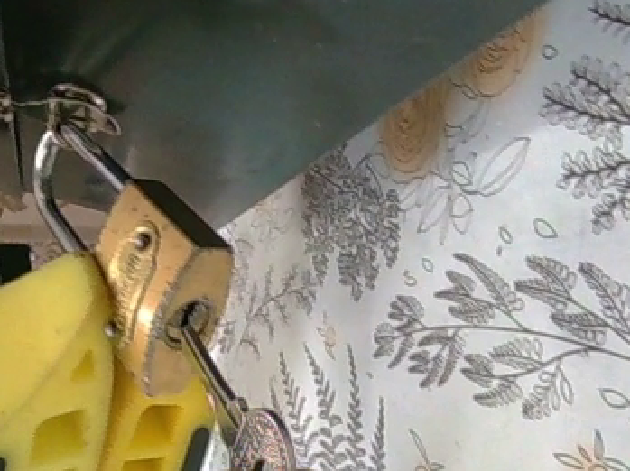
Q1. How far is point (262,64) from me, looking through this camera?
A1. 128 mm

Q2. Which is closer to the camera if you compare point (434,114) and point (594,323)?
A2. point (594,323)

Q3. Is it point (29,329) or point (470,430) that's farther from the camera?
A3. point (470,430)

Q4. Is the camera more than 200 mm away from point (343,29)? Write 1 for yes and 0 for no.
A4. 0

Q5. Find out if point (618,350) is farther than 97 mm from the camera
Write 1 for yes and 0 for no.
A5. 1

Q6. From point (343,29), how far is point (618,350)?
A6. 75 mm

